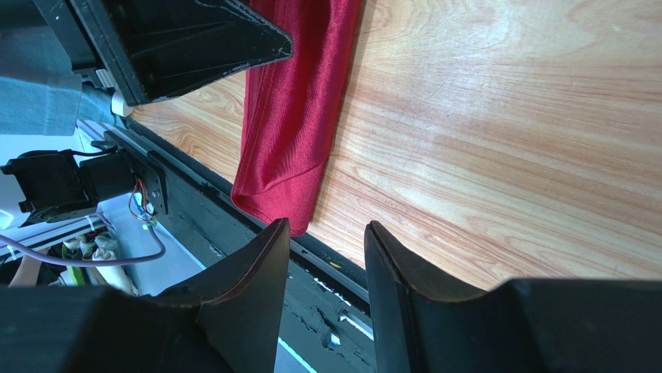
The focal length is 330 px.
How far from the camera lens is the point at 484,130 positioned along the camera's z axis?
0.156 meters

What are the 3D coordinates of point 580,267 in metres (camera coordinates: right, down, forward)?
(0.114, 0.037, 0.148)

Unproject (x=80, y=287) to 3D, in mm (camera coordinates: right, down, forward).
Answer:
(-26, 11, 34)

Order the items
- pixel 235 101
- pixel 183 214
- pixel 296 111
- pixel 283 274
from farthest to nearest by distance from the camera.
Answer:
pixel 183 214 → pixel 235 101 → pixel 296 111 → pixel 283 274

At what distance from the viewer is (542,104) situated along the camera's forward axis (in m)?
0.137

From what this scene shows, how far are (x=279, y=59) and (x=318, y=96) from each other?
1.46 inches

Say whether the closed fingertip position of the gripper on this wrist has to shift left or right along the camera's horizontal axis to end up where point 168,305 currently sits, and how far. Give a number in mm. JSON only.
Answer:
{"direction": "left", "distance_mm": 20}

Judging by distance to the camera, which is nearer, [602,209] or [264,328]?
[264,328]

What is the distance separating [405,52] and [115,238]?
85.7 cm

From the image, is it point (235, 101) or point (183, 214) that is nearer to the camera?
point (235, 101)

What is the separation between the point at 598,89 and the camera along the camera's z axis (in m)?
0.124

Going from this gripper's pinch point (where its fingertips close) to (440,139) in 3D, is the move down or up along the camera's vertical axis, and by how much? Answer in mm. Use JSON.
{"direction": "up", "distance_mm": 41}

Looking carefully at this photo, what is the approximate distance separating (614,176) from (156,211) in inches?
20.95

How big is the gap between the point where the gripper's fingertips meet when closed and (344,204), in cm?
8.9

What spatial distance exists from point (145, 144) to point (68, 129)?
0.466ft

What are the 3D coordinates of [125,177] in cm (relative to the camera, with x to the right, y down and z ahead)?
(-29.1, -1.1, 48.0)

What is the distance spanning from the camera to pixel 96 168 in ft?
1.491

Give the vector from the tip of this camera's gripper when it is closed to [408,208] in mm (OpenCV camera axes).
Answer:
(50, -3, 52)

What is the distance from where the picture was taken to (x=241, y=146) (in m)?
0.278

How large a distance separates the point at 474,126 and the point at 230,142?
0.730 feet

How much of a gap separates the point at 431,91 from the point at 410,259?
104 millimetres

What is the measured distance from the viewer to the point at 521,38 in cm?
13.4

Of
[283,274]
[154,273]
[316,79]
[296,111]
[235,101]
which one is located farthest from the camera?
[154,273]

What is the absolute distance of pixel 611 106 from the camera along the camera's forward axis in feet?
0.404

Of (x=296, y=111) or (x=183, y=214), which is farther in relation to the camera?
(x=183, y=214)

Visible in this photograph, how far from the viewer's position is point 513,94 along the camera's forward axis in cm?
14.3

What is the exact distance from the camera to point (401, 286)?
74 millimetres
